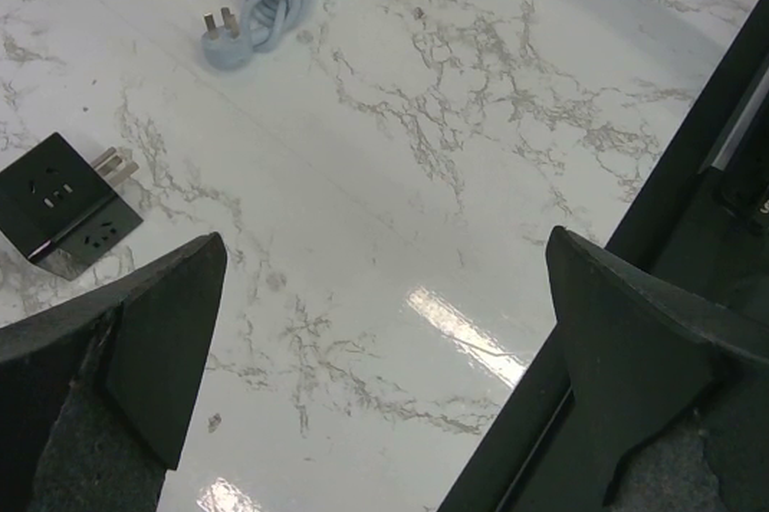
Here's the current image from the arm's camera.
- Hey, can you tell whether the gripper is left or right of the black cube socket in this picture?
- right
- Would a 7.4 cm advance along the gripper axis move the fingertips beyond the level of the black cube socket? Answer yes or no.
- no
